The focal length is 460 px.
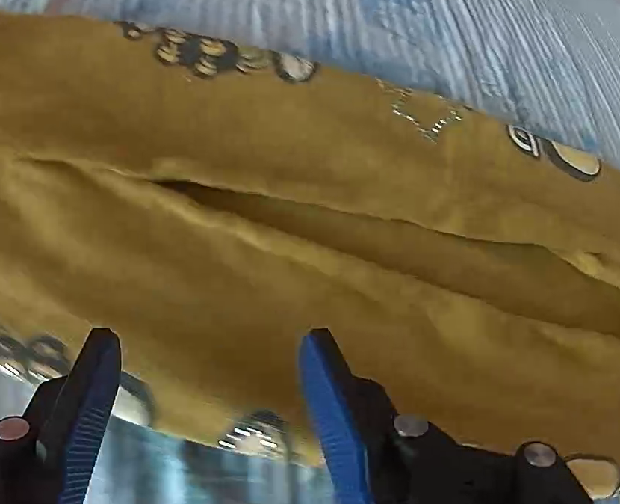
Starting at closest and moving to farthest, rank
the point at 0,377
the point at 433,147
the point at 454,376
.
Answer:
the point at 0,377, the point at 454,376, the point at 433,147

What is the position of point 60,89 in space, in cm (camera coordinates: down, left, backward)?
(-6.9, 10.4, -16.5)

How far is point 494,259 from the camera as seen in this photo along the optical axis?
0.20m

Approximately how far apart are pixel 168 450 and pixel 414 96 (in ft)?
0.62

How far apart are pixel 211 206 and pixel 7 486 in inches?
4.99

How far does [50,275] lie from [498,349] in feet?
0.57

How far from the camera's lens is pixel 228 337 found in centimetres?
15.1

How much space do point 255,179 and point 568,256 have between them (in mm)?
162

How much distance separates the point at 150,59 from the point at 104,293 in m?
0.11

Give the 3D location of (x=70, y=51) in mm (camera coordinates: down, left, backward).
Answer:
(-92, 106, -175)

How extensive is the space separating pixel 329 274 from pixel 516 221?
0.320 ft

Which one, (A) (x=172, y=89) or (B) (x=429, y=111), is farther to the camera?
(B) (x=429, y=111)

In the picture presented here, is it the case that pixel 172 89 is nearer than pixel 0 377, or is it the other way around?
pixel 0 377

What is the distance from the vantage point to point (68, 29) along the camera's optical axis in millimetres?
178

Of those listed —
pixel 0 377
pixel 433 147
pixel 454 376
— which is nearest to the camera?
pixel 0 377

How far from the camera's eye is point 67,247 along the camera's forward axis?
5.74 inches

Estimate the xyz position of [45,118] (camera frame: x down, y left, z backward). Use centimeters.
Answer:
(-5.3, 10.3, -15.6)

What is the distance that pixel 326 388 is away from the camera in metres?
0.10

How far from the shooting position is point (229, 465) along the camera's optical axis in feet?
0.47

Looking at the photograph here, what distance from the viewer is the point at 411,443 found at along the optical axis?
7.9cm

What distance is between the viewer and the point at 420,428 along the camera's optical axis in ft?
0.27

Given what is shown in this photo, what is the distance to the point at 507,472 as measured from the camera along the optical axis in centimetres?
7.7

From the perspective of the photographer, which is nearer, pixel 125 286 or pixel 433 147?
pixel 125 286
